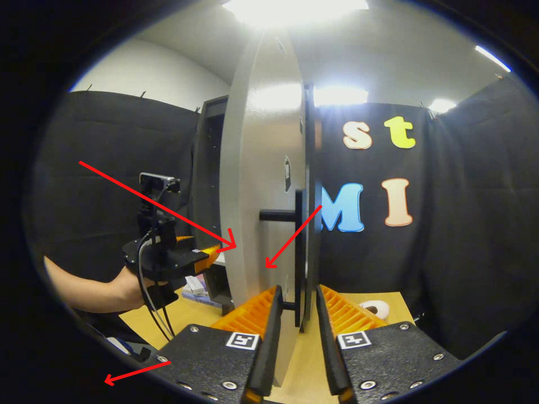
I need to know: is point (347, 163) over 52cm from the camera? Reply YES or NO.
YES
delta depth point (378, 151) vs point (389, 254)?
12.9cm
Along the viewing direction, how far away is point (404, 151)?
82.9cm
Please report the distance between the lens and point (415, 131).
80.8cm
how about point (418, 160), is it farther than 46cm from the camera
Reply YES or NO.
YES
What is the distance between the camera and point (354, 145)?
96.1cm
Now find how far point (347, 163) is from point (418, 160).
46.8cm
